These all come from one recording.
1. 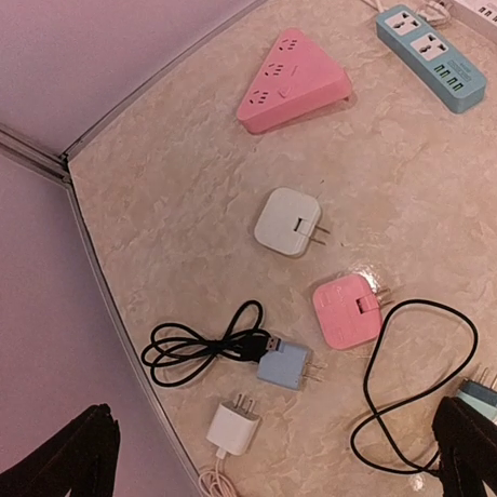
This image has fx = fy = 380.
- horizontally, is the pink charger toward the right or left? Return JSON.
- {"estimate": "right"}
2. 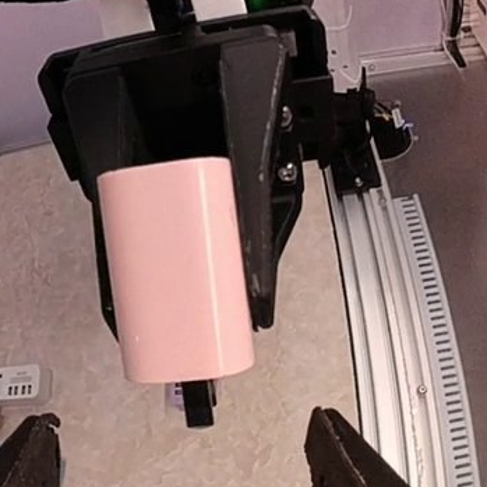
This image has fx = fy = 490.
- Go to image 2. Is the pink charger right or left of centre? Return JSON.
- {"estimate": "left"}
